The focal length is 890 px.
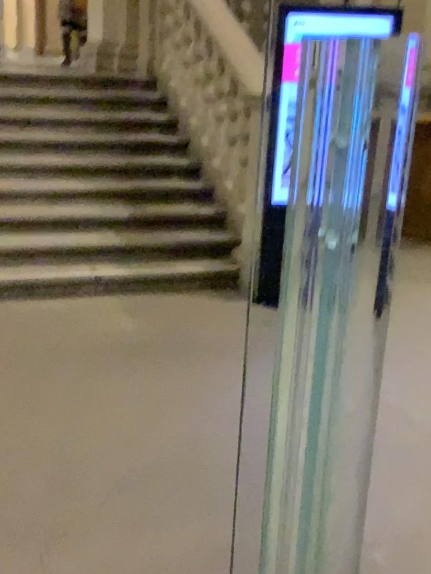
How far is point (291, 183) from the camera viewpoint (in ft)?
3.92

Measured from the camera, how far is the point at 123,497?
3212 millimetres

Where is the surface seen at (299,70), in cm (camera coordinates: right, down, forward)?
(11, -28, 118)

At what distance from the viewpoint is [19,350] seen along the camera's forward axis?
4743 millimetres

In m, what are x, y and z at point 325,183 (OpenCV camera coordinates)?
(0.14, -0.13, 1.17)

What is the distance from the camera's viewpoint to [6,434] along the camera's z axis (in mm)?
3693

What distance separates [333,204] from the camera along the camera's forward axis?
1.17m

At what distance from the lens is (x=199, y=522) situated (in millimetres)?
3047

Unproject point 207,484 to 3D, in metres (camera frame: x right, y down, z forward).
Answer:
(-0.03, 0.76, 3.36)

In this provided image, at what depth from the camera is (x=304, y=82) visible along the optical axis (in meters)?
1.17

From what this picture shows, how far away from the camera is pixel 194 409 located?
4074mm

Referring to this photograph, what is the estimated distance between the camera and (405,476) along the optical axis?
3601mm
